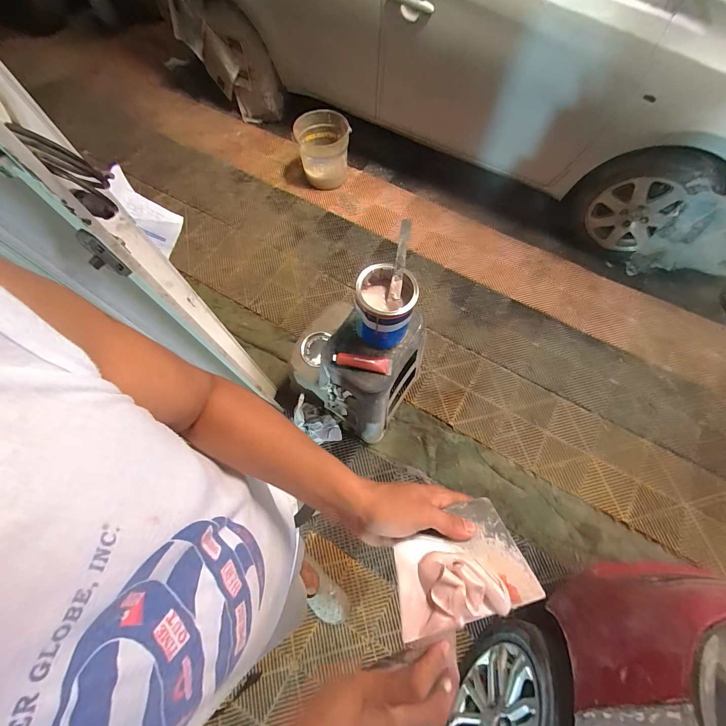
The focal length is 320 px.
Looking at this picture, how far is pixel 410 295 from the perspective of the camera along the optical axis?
87.5 cm

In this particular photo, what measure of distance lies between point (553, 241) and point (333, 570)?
206.4 cm

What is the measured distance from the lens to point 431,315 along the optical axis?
1724 millimetres

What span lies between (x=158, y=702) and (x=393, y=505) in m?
0.226

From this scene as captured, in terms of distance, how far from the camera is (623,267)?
1.870 meters

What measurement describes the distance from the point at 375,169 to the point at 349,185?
19.1 cm

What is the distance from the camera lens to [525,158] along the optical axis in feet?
5.699

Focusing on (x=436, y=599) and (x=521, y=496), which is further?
(x=521, y=496)

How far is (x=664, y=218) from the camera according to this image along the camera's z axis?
1.550 m

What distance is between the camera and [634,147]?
142.7 cm

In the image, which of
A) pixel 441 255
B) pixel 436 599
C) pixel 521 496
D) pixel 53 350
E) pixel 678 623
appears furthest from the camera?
pixel 441 255

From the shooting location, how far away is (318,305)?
170.4cm

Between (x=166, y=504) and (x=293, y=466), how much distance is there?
5.49 inches

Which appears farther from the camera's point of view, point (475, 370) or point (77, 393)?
point (475, 370)

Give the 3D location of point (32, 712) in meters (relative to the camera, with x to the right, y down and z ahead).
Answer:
(-0.166, 0.176, 0.163)

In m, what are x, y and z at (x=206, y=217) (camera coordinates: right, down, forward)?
(-0.911, -0.846, 1.882)

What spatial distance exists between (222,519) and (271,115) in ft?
8.027

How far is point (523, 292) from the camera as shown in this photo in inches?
70.45

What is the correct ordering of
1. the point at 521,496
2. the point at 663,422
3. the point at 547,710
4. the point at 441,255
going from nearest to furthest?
the point at 547,710
the point at 521,496
the point at 663,422
the point at 441,255

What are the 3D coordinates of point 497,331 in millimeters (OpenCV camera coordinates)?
(706, -167, 1702)

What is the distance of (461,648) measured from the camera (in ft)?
3.859

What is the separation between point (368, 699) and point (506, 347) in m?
1.610
